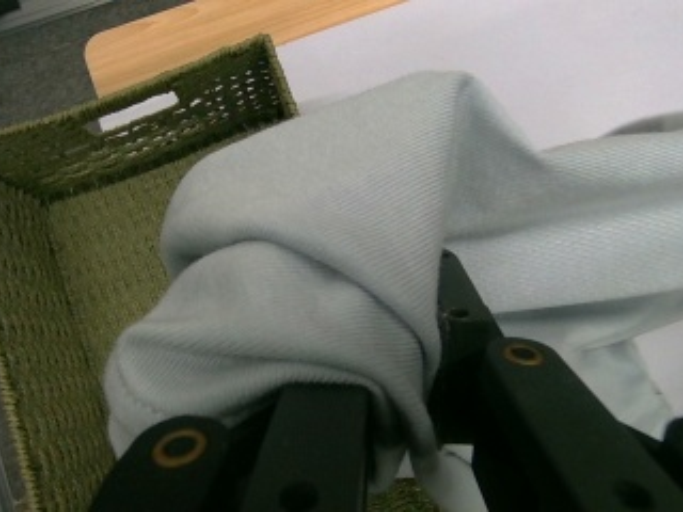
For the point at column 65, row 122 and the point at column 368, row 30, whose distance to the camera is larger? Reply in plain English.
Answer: It would be the point at column 368, row 30.
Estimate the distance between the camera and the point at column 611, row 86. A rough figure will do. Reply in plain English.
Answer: The depth is 48 centimetres.
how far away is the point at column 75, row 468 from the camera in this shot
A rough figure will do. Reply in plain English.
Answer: It's 35 centimetres away.
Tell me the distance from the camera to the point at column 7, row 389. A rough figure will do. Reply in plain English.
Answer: 31 centimetres.
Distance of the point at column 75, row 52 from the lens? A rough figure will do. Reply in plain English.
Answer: Estimated at 117 centimetres.
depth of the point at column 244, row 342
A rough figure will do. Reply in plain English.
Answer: 7 centimetres from the camera.
